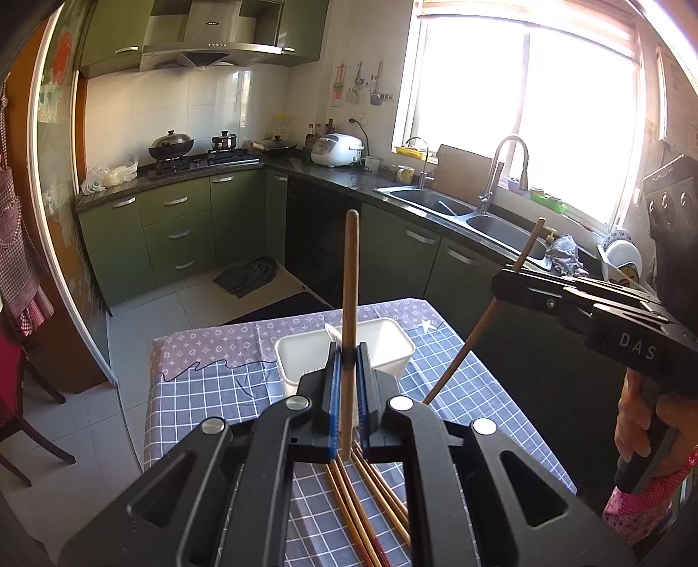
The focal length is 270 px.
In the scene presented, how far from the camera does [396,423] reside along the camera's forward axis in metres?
0.07

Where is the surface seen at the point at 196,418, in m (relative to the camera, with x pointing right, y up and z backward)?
(-0.223, -0.198, -0.318)

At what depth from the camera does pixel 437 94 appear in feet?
4.17

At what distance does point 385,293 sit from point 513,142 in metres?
1.05

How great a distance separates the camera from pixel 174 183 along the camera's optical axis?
49.08 inches

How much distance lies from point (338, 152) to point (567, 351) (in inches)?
61.55

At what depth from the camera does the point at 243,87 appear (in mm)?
1599

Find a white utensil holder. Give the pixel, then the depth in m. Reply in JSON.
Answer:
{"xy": [388, 344], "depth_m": 0.311}

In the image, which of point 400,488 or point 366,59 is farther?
point 366,59

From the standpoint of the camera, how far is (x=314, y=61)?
158.3cm

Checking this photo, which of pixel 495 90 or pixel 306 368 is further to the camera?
pixel 495 90

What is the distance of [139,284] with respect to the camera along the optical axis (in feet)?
4.48

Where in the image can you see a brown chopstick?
(350,271)

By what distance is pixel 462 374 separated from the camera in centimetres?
45.1

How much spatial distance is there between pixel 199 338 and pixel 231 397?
15.2cm

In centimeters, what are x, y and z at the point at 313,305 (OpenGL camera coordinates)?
(-21.3, -12.8, -168.5)

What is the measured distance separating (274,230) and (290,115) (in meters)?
1.08

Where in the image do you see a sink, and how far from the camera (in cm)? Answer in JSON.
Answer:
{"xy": [502, 226], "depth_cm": 110.2}

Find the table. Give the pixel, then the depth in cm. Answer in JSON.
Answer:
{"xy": [210, 392], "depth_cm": 36.2}

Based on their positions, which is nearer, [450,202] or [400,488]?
[400,488]

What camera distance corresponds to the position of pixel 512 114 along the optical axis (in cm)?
101.2

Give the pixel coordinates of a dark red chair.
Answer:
[13,392]
